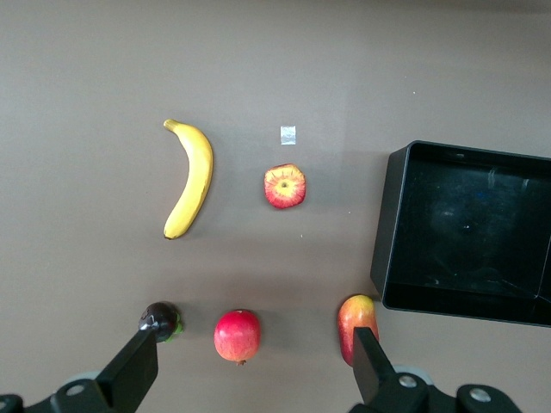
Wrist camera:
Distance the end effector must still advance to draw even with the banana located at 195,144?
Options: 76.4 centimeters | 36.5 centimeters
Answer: 36.5 centimeters
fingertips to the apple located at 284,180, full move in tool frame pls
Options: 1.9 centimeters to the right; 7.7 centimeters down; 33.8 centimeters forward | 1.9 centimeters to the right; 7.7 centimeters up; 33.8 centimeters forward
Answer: 1.9 centimeters to the right; 7.7 centimeters up; 33.8 centimeters forward
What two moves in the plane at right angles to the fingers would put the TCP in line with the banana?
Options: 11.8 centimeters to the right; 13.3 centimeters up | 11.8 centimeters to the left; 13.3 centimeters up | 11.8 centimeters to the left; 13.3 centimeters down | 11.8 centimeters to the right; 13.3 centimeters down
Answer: 11.8 centimeters to the left; 13.3 centimeters up
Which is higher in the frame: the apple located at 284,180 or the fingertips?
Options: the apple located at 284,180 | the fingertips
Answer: the apple located at 284,180
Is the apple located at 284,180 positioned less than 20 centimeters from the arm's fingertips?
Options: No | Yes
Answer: No
